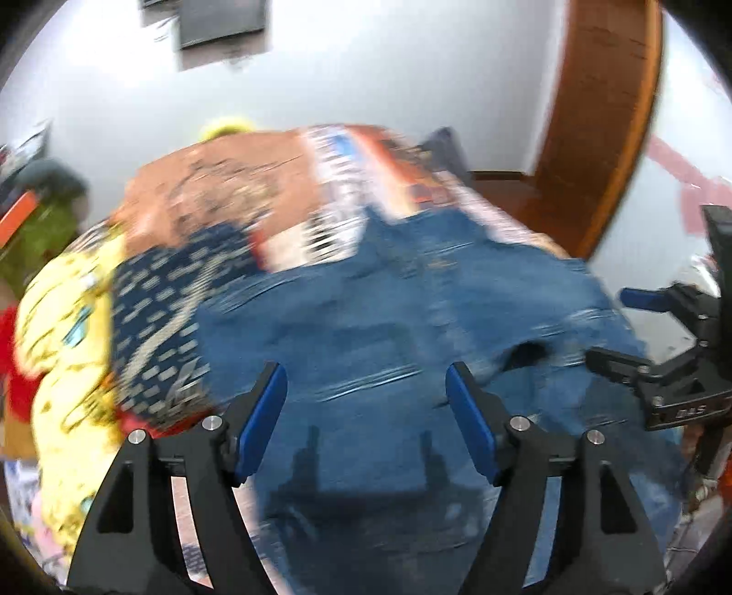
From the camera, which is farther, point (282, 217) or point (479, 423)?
point (282, 217)

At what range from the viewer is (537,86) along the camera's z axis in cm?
131.8

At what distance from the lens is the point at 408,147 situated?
2.351ft

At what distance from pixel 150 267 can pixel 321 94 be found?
125.4cm

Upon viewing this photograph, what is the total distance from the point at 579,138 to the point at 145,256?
2272 millimetres

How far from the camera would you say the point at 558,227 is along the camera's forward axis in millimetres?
1546

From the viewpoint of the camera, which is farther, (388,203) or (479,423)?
(388,203)

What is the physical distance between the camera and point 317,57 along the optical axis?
3.056ft

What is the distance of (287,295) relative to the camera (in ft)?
0.87

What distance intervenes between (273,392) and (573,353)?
307 mm

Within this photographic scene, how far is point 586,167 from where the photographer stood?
1.34 meters

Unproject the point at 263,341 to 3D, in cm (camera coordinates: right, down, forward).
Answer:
(-9.0, 4.0, 23.3)

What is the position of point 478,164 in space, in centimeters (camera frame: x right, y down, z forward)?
(78.9, -93.3, 172.5)

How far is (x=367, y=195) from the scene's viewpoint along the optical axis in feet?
1.60

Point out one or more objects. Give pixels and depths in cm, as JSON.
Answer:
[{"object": "jacket", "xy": [389, 321], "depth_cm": 28.6}, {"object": "bed", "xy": [238, 183], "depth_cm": 49.4}]

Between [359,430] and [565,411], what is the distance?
197 mm

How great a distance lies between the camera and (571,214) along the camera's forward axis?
5.256 ft

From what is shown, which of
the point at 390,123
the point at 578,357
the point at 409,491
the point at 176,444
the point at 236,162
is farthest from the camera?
the point at 390,123
